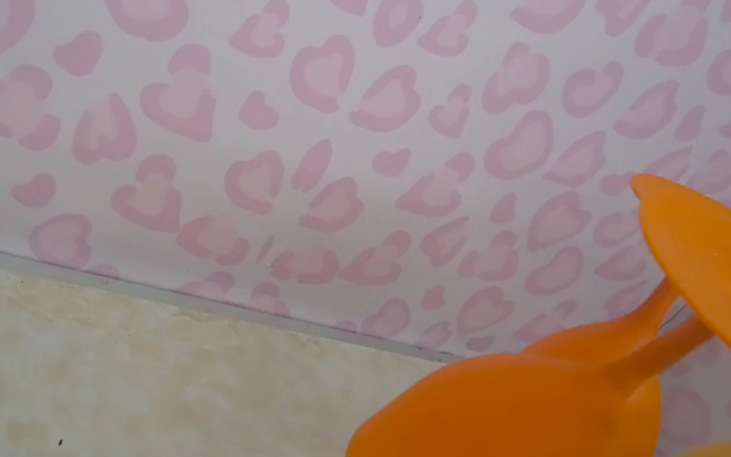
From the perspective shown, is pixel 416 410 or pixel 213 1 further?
pixel 213 1

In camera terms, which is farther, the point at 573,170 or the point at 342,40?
the point at 573,170

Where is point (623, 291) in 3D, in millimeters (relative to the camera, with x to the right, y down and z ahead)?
(305, 73, 863)

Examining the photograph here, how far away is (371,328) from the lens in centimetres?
74.3

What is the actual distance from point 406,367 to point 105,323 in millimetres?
344

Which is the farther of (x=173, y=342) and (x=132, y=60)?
(x=173, y=342)

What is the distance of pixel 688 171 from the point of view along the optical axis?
763mm

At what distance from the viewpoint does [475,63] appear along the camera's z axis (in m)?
0.580

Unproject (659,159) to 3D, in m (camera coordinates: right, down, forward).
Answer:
(0.294, -0.067, 0.736)

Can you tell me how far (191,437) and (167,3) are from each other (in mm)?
312

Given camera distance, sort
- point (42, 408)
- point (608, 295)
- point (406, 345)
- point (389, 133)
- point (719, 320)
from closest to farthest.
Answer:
point (719, 320), point (42, 408), point (389, 133), point (406, 345), point (608, 295)

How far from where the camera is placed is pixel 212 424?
49.1 cm

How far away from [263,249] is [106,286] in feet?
0.523

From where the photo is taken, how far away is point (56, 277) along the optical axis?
49.8 centimetres

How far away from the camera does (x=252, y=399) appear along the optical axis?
538 mm

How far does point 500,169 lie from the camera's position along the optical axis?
2.182ft

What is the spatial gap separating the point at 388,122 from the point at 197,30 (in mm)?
196

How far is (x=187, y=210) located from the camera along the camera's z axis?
0.553 m

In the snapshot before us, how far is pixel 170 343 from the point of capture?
0.523m

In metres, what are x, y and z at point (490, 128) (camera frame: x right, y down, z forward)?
(0.110, -0.089, 0.630)

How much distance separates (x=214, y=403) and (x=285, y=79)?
261 millimetres

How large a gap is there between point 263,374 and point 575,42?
1.292 ft

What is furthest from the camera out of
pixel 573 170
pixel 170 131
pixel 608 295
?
pixel 608 295
